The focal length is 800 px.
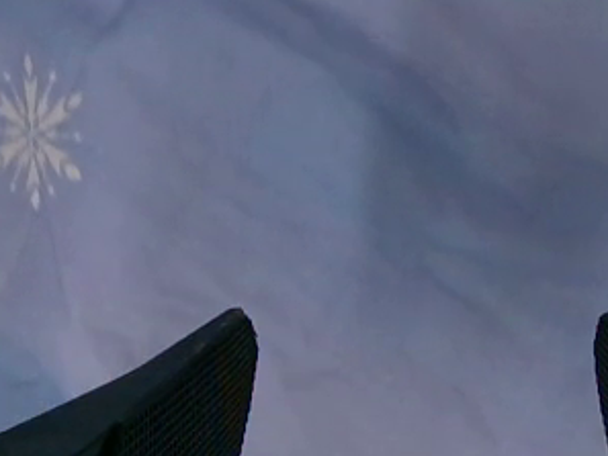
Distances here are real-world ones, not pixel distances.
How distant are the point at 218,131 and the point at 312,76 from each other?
0.031 meters

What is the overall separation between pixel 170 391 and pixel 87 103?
15.2cm

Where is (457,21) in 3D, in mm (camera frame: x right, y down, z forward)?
(40, -54, 207)

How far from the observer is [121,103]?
0.239 m

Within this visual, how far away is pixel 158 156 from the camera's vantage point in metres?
0.237

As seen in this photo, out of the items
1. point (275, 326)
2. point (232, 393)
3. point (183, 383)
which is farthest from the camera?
point (275, 326)

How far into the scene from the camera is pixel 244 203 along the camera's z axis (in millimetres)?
229

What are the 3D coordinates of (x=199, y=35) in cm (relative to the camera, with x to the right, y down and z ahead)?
(-2.8, -5.3, 22.8)

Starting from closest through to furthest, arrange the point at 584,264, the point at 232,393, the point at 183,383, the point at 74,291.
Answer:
1. the point at 183,383
2. the point at 232,393
3. the point at 584,264
4. the point at 74,291

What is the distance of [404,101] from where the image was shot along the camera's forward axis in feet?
0.698

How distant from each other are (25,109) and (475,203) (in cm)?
13.5

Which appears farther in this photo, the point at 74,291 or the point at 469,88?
the point at 74,291

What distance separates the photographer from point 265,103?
8.83 inches

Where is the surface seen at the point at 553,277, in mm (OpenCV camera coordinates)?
(66, 13, 207)

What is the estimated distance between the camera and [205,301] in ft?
0.777

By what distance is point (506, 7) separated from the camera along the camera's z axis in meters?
0.204

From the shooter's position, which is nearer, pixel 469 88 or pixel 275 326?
pixel 469 88

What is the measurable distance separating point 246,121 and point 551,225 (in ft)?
0.289

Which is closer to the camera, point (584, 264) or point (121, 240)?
point (584, 264)

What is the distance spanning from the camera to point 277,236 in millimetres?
227

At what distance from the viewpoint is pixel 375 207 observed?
0.715ft

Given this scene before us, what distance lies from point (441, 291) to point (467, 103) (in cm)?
5.1

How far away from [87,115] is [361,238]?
8.8 cm
